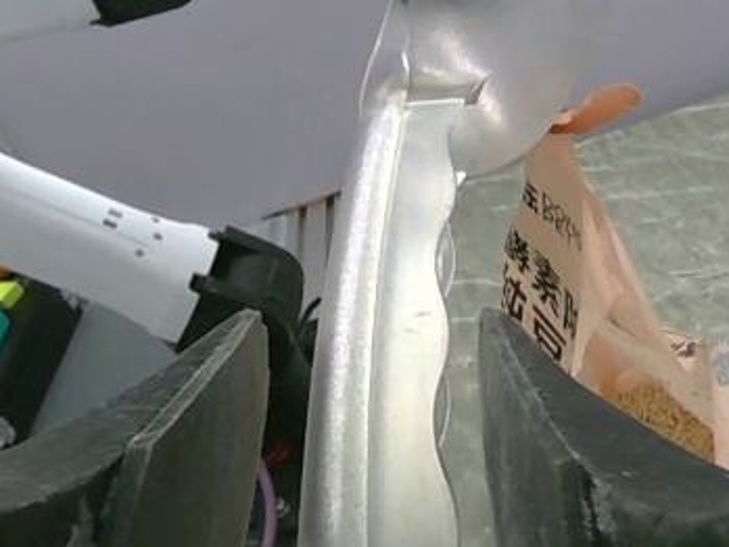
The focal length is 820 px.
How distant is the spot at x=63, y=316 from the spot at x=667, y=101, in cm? Just about 62.6 cm.
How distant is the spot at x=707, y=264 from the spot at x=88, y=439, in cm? Just about 57.1 cm.
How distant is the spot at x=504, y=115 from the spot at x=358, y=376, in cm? Just about 7.4 cm.
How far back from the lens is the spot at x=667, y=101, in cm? 79.1 cm or so.
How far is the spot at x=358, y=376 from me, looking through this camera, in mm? Close to 125 mm.
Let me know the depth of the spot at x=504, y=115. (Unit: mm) The spot at x=504, y=115 sits about 172 mm away.
